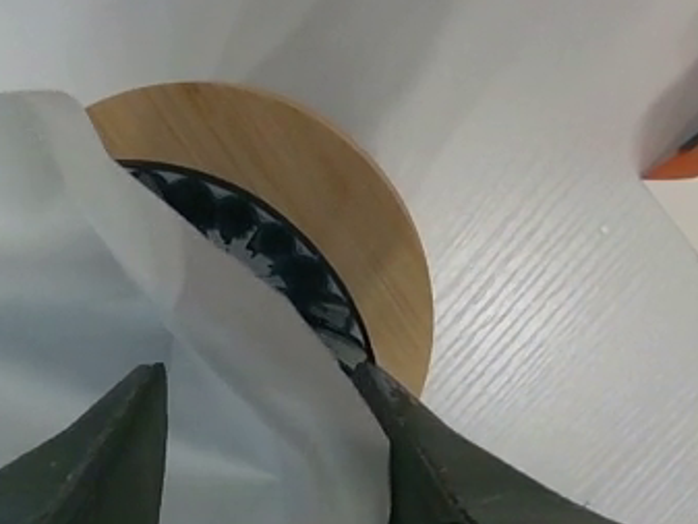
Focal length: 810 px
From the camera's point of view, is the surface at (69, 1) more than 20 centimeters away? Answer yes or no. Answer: yes
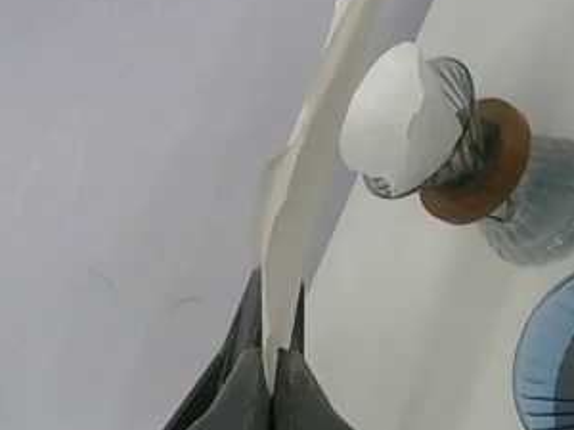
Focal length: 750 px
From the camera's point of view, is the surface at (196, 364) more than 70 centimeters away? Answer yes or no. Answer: yes
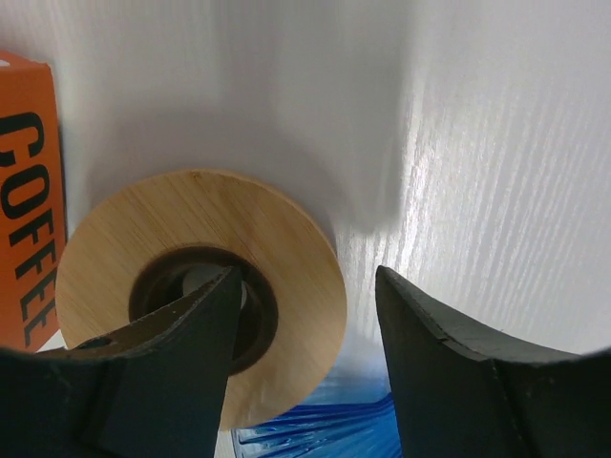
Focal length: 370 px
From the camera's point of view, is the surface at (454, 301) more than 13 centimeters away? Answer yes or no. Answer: yes
